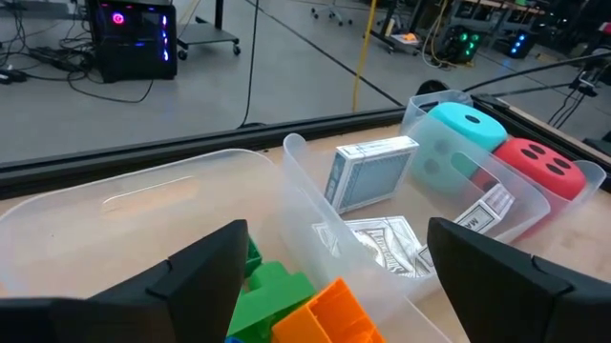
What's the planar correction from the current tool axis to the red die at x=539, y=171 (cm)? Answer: right by 20.5 centimeters / down by 3.9 centimeters
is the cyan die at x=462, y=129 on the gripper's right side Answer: yes
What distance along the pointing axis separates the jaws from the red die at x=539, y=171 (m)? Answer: 0.174 meters
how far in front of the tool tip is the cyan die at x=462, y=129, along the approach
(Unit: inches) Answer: 8.8 inches
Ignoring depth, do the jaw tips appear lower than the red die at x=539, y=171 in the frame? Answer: yes
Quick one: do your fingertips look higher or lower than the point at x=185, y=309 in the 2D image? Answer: higher
